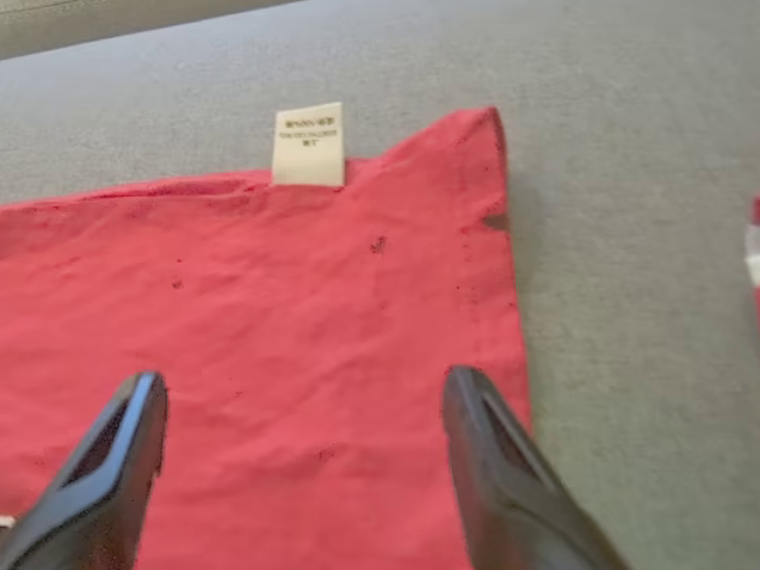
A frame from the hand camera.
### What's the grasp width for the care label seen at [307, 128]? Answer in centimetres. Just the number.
2.6

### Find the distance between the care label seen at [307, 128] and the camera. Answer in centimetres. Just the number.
25.8

